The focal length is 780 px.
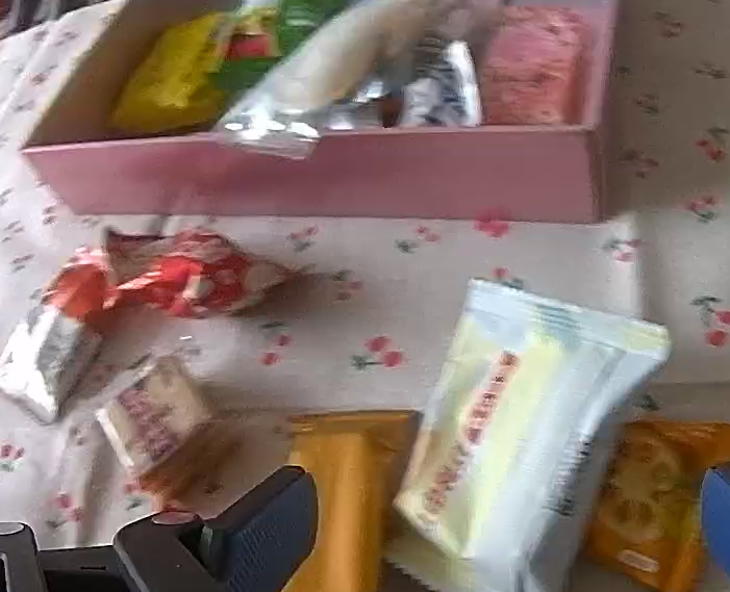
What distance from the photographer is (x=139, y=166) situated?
0.304 m

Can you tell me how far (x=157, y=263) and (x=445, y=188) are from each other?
0.346 feet

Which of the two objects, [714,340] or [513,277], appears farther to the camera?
[513,277]

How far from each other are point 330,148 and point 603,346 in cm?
11.9

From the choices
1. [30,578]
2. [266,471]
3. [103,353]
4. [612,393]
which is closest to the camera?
[30,578]

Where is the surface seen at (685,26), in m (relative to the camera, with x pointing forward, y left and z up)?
(0.303, -0.136, 0.119)

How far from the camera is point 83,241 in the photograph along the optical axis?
338 millimetres

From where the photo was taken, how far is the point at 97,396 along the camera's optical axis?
0.928ft

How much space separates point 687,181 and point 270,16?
7.24 inches

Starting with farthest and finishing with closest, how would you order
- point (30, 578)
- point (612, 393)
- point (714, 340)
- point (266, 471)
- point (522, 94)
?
point (522, 94) > point (266, 471) > point (714, 340) > point (612, 393) > point (30, 578)

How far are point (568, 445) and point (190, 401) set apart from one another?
122 millimetres

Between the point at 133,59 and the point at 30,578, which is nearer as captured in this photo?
the point at 30,578

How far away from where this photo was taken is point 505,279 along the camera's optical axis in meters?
0.257

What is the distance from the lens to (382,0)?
0.978 feet

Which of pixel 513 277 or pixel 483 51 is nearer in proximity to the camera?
pixel 513 277

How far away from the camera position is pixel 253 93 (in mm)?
276

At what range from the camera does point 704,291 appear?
227 millimetres

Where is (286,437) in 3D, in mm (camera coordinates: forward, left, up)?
(249, 26, -45)

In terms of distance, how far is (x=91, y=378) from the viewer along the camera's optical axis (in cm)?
29.0

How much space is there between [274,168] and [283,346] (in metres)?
0.066

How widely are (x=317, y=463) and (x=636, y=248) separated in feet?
0.408

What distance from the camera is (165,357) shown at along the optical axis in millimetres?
259

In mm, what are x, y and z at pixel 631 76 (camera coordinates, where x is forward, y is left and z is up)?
(295, -106, 90)
